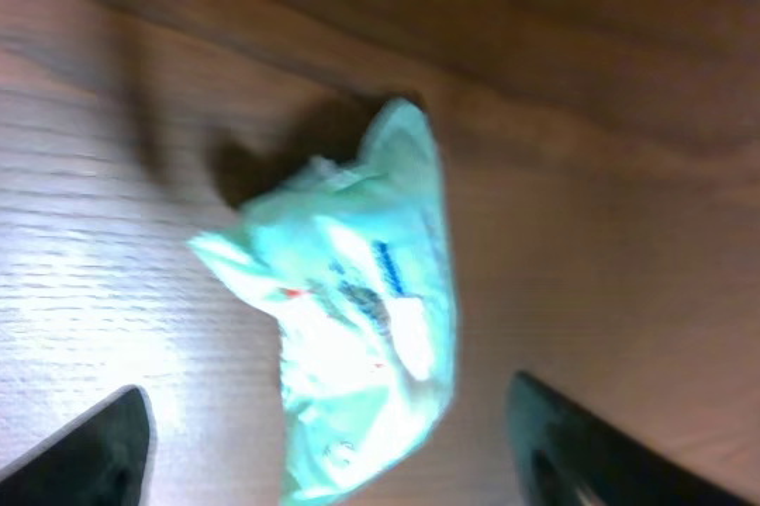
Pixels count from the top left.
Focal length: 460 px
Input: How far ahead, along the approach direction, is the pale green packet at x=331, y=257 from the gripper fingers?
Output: 1.3 in
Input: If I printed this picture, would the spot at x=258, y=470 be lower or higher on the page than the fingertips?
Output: lower
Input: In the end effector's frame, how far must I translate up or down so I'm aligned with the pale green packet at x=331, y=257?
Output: 0.8 in up
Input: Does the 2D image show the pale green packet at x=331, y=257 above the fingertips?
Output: yes
